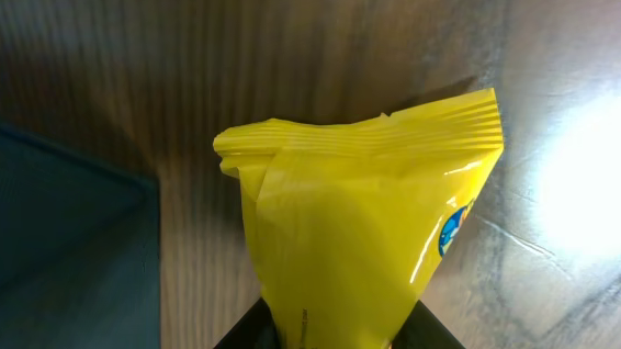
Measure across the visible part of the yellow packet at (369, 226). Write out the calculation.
Physical span ≈ 4.9 cm
Edge pixels: (355, 123), (387, 348)
Span in the image = sqrt((387 - 355)^2 + (348 - 123)^2) = 227 px
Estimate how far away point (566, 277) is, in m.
0.090
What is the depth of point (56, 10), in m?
0.098
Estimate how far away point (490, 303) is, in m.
0.100
